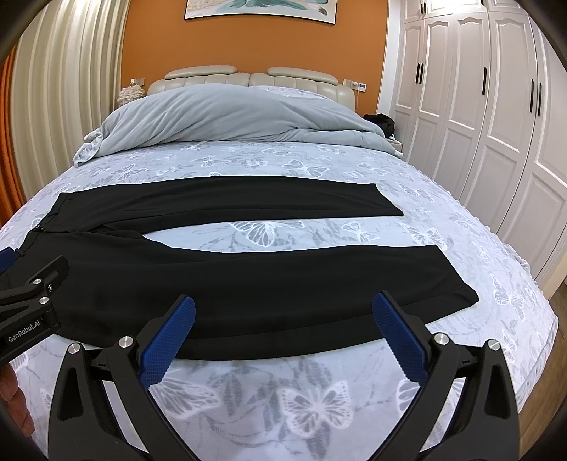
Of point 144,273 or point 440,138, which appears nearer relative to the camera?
point 144,273

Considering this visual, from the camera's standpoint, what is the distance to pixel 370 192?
54.0 cm

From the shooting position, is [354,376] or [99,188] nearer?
[354,376]

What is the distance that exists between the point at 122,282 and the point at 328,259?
285 mm

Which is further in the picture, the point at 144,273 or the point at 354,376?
the point at 144,273

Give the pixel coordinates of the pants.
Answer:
(248, 280)

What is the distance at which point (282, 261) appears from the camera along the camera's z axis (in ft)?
0.934

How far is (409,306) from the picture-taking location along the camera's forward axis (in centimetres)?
24.2

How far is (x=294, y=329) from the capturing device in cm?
21.4

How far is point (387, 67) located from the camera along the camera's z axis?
5.061ft

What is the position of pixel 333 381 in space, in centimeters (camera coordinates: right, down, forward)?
(5.0, 14.6, 17.1)

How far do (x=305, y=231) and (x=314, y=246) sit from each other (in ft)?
0.144

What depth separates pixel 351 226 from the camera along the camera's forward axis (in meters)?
0.399

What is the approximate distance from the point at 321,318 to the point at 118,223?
0.365 metres

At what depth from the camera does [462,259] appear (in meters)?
0.336

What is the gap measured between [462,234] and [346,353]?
0.472 m

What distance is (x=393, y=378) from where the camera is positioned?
0.550 ft

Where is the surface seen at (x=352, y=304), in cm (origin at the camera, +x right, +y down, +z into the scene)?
(8.4, 8.8, 24.0)
